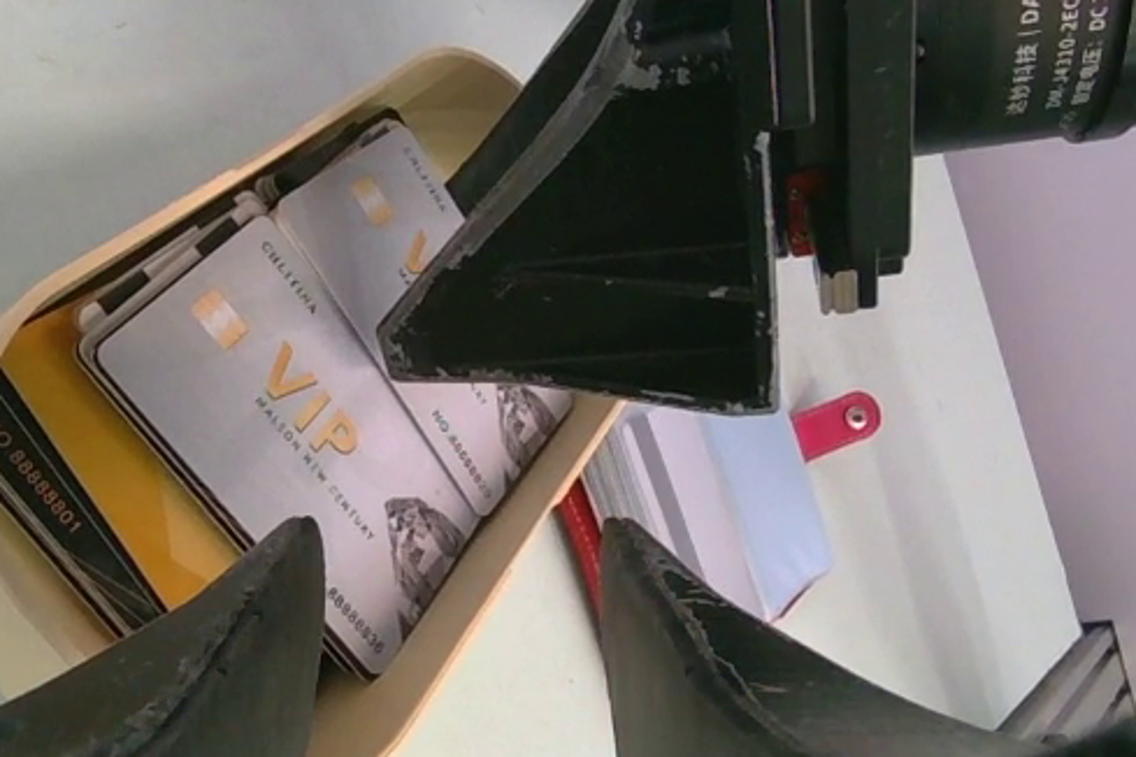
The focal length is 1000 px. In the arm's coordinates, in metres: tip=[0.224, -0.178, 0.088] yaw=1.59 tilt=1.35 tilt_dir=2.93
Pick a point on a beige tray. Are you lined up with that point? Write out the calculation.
Beige tray: pixel (3, 604)
Where the gripper would land if lowered straight down: (172, 616)
Gap right in the image: about -0.048 m
Gap up in the image: about -0.010 m
Image right, in the arm's axes = (cos(yaw), sin(yaw)) = (cos(1.59), sin(1.59)) = (-0.019, 1.000)
Image up, in the arm's axes = (-sin(yaw), cos(yaw)) = (-1.000, -0.019)
Move = gap right * image right + gap up * image up = -0.048 * (-0.019, 1.000) + (-0.010) * (-1.000, -0.019) = (0.011, -0.048) m
New position = tip + move = (0.224, -0.178) + (0.011, -0.048) = (0.235, -0.226) m
Distance to move = sqrt(0.011^2 + (-0.048)^2) = 0.049 m
Lined up (within 0.02 m)? 0.049 >= 0.02, so no
